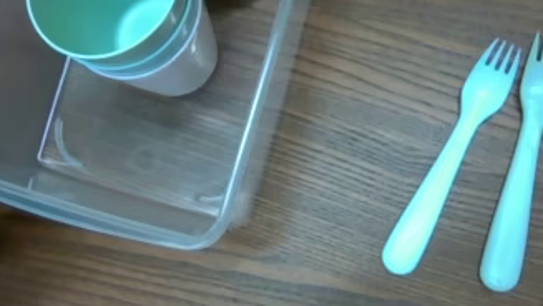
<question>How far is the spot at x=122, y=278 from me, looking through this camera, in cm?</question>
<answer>35.8 cm</answer>
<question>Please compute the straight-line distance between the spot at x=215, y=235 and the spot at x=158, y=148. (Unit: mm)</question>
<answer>134 mm</answer>
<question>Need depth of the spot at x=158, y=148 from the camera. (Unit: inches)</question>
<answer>14.4 in</answer>
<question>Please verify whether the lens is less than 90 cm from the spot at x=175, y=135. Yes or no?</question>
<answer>Yes</answer>
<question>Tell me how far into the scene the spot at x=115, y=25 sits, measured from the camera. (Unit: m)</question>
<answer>0.327 m</answer>
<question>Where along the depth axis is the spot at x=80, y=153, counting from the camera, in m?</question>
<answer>0.376 m</answer>
